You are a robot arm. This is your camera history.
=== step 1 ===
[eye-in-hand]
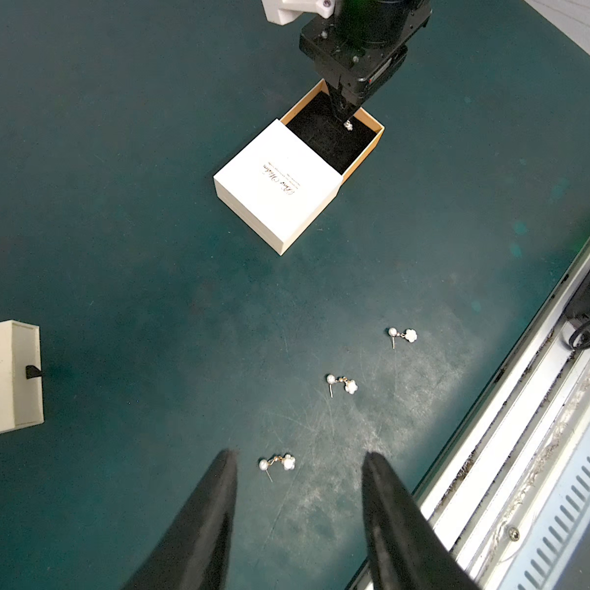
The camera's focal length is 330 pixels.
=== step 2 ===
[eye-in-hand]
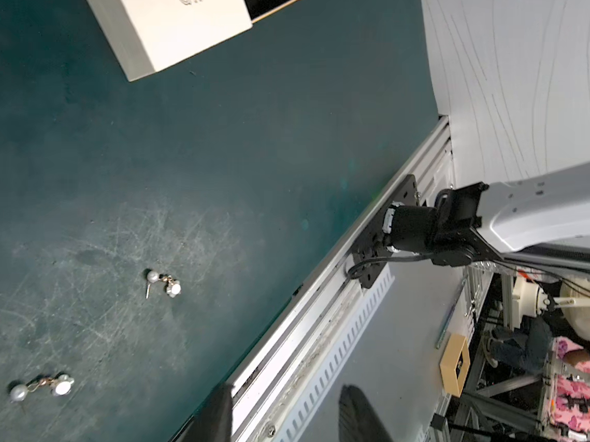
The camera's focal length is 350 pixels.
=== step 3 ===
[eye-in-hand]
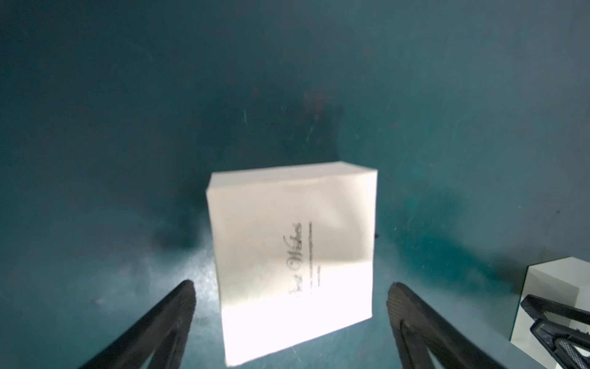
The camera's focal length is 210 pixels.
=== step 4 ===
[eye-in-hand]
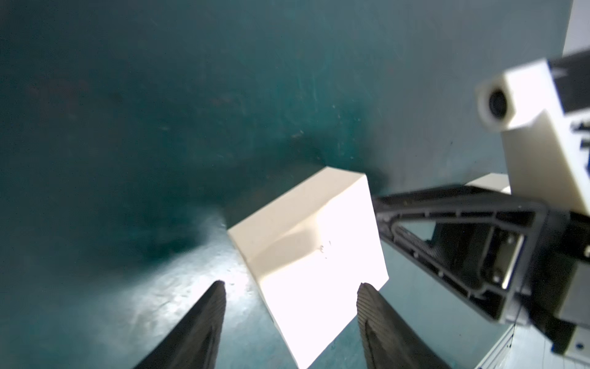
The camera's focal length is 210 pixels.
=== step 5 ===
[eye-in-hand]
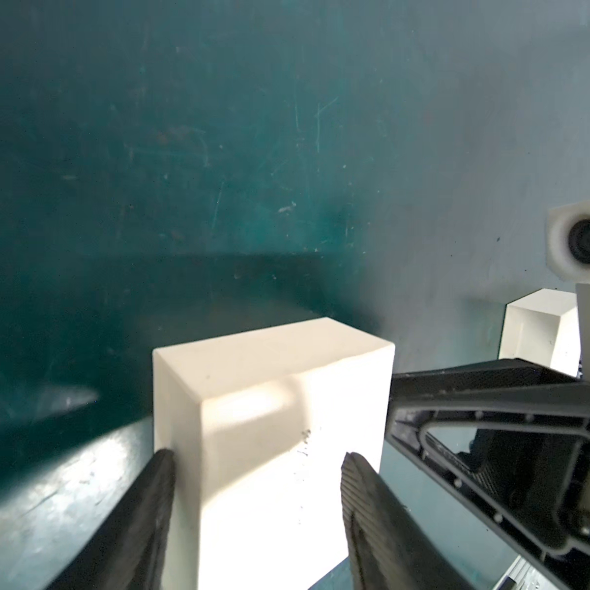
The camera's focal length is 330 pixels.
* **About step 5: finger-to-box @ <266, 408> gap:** 0.9 in
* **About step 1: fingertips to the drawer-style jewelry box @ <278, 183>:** 10.6 in
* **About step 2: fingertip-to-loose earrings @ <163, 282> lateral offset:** 3.6 in to the left
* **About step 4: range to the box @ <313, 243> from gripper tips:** 1.0 in
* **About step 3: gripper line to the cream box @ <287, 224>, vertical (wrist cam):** 1.4 in up
